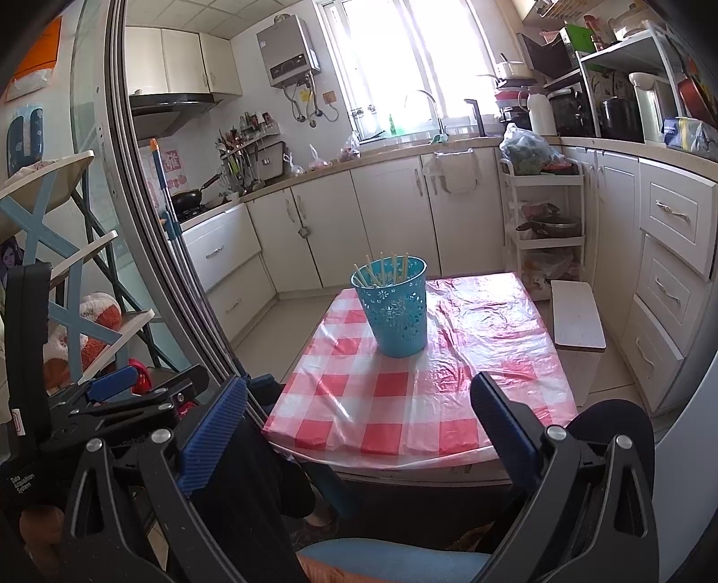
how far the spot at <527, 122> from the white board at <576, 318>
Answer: In the real scene, the spot at <527, 122> and the white board at <576, 318> are separated by 1.22 m, point to point.
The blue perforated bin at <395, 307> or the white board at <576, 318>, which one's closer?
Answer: Looking at the white board at <576, 318> and the blue perforated bin at <395, 307>, what sits nearer the lens is the blue perforated bin.
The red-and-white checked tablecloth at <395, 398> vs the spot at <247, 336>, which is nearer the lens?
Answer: Of the red-and-white checked tablecloth at <395, 398> and the spot at <247, 336>, nearest the camera position is the red-and-white checked tablecloth at <395, 398>.
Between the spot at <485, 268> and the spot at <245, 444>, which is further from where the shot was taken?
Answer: Between the spot at <485, 268> and the spot at <245, 444>, the one that lies farther from the camera is the spot at <485, 268>.
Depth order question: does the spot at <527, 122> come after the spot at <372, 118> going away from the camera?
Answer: No
